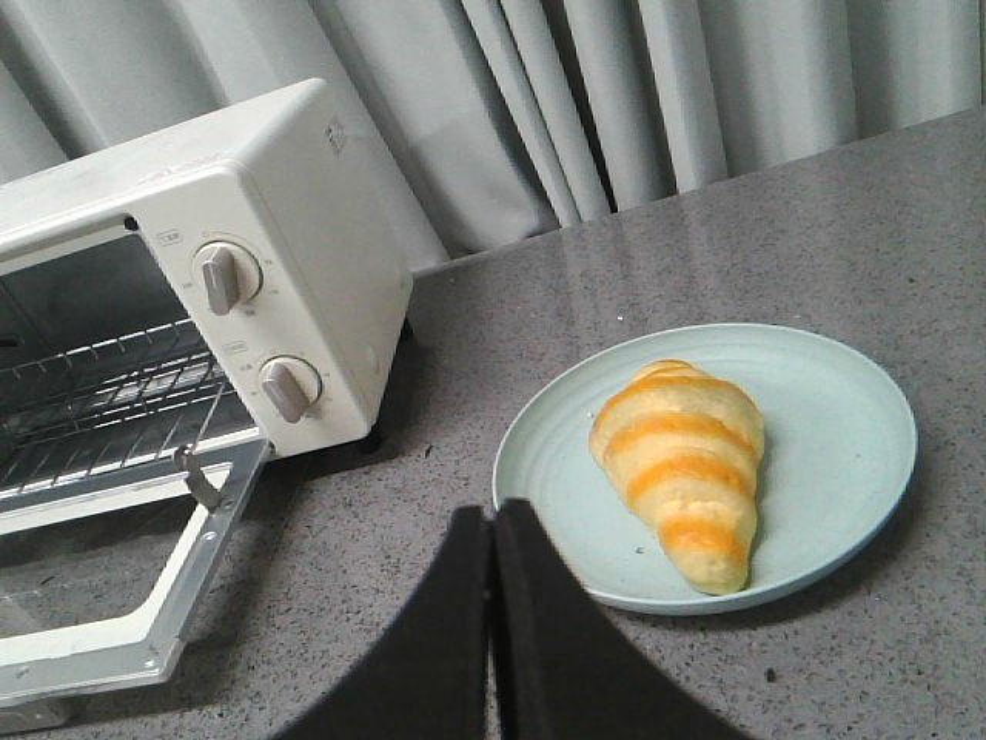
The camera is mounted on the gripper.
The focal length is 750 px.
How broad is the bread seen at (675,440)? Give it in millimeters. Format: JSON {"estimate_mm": 92}
